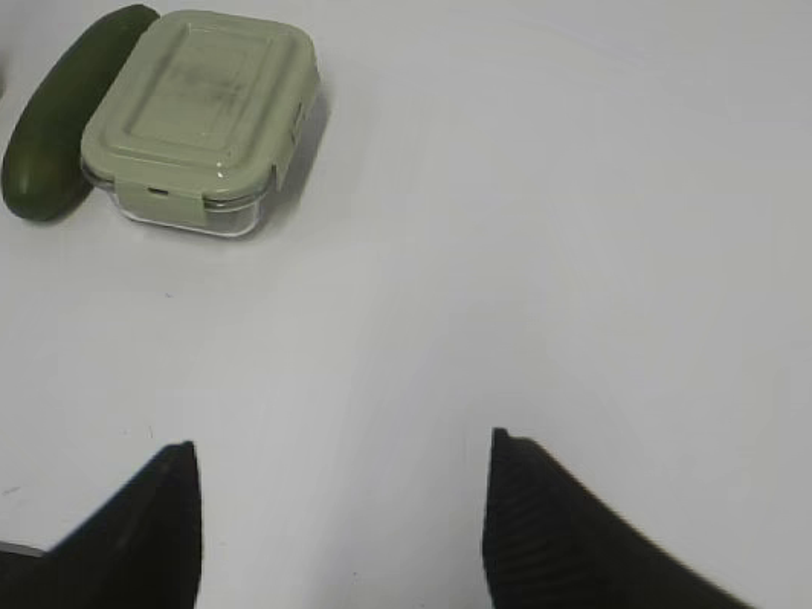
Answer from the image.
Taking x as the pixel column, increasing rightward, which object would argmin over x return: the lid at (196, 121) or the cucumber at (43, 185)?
the cucumber
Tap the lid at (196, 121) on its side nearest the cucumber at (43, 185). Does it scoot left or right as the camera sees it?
right
